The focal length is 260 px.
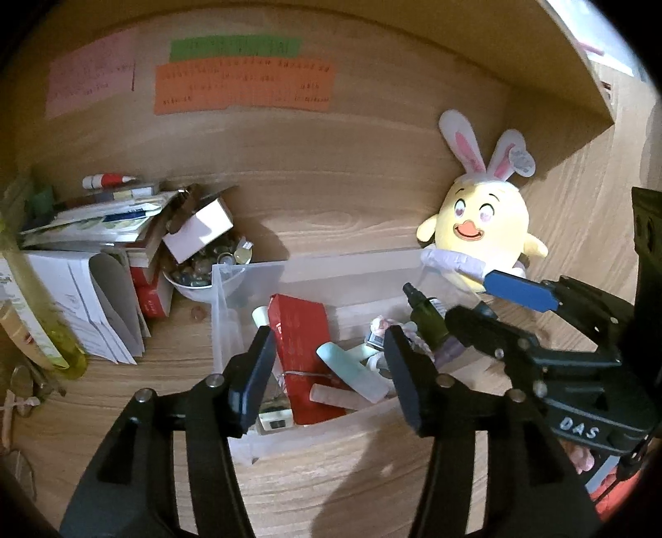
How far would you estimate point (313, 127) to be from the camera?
0.276 m

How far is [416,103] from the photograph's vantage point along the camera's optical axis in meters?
0.287

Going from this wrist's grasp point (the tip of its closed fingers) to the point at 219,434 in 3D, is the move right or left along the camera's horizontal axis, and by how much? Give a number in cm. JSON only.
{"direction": "left", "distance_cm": 3.0}

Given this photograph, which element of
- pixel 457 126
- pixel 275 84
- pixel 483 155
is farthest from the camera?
pixel 483 155

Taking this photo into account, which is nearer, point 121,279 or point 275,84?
point 121,279

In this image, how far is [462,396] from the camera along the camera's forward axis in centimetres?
6.5

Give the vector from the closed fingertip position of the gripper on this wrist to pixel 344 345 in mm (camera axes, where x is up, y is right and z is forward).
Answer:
(-50, 15, 135)

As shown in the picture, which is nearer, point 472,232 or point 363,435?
point 363,435

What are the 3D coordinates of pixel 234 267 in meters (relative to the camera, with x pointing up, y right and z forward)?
(0.000, -0.090, 0.226)

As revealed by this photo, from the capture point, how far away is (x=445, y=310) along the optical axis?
26.6 centimetres

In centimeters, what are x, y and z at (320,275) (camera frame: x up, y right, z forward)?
(-0.8, -1.1, 26.7)

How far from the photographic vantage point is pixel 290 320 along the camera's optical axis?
0.753 feet

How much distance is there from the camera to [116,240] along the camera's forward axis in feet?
0.470

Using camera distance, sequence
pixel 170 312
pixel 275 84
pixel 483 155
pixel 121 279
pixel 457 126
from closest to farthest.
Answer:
pixel 121 279
pixel 275 84
pixel 170 312
pixel 457 126
pixel 483 155

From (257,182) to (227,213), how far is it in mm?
73

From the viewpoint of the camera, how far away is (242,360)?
92mm

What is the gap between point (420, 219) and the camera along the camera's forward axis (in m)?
0.418

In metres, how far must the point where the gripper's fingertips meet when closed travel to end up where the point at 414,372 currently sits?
0.057

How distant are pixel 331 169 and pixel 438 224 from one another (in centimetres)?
19.3

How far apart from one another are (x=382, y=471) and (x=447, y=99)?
1.519ft

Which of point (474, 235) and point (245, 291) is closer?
point (245, 291)

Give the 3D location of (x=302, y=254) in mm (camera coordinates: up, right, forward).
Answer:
(20, -43, 380)

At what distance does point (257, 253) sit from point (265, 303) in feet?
0.359

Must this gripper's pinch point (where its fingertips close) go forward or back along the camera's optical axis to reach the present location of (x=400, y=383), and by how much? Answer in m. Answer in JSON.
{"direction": "back", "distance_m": 0.040}

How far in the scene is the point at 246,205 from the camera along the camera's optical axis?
30.8 centimetres

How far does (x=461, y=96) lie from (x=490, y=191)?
161 mm

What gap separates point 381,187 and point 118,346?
1.263 feet
